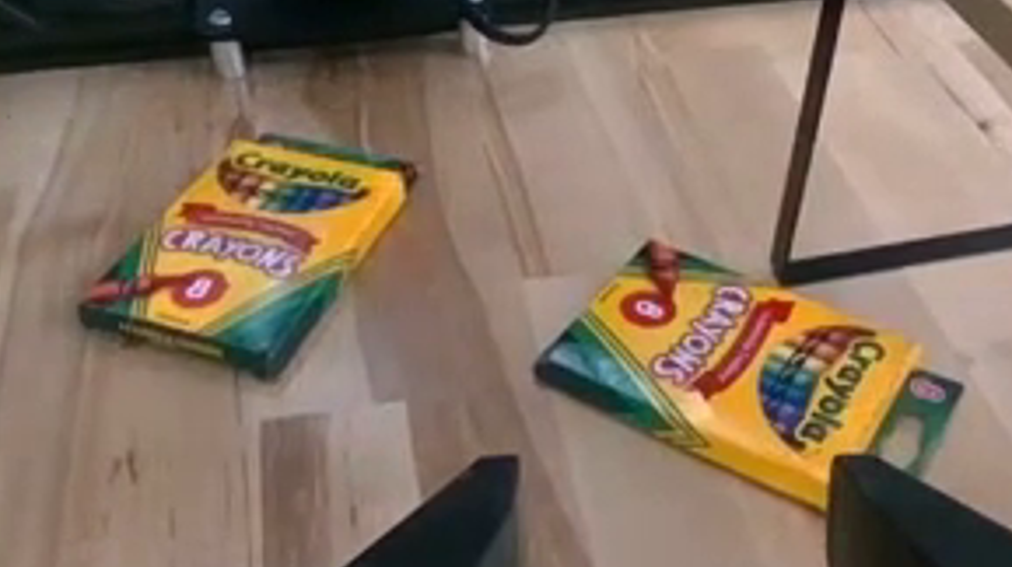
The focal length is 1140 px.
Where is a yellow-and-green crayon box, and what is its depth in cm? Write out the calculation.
Pixel: (726, 365)
Edge pixels: (591, 303), (934, 454)
Size in pixels = sqrt((934 - 591)**2 + (454 - 303)**2) = 375 px
Real size ~ 11.5 cm
Distance = focal length * real size / size in pixels = 1140 * 11.5 / 375 = 35.0 cm
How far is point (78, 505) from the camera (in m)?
0.320
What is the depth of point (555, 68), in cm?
49.7
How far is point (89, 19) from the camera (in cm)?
48.4
